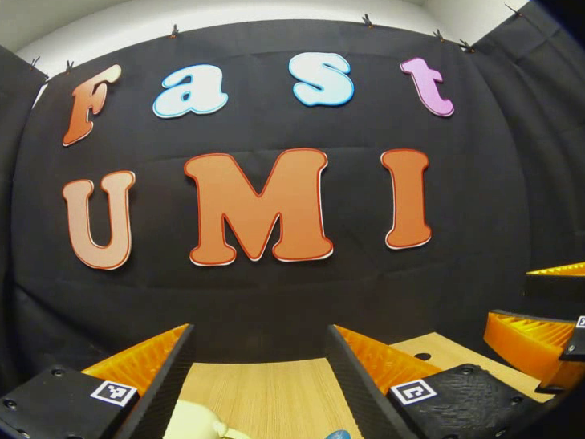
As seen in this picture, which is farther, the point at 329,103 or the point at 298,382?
the point at 329,103

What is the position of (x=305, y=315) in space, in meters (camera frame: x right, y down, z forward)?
(0.045, 0.328, 0.725)

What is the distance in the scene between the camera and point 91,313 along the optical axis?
2.062 ft

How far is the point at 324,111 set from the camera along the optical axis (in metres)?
0.722

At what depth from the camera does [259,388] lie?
573 mm

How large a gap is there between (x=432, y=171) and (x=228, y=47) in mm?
869

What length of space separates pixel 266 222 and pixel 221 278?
22.0 cm

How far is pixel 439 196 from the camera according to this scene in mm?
757

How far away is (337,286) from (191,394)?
0.562m

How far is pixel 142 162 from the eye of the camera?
2.121ft

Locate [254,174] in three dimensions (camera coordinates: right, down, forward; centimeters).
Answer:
(-10.2, -14.0, 68.7)

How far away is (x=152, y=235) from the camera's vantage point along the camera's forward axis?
2.143 feet

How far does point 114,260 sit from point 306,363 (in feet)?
2.329

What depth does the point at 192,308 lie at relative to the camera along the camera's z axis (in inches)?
26.72

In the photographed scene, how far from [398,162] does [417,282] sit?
43.3 centimetres

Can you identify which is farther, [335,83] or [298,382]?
[335,83]

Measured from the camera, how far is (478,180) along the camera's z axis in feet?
2.574

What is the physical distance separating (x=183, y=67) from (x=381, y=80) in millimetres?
703

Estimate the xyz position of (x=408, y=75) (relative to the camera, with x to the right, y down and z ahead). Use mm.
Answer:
(462, -609, 755)

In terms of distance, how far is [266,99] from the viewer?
70.7 centimetres
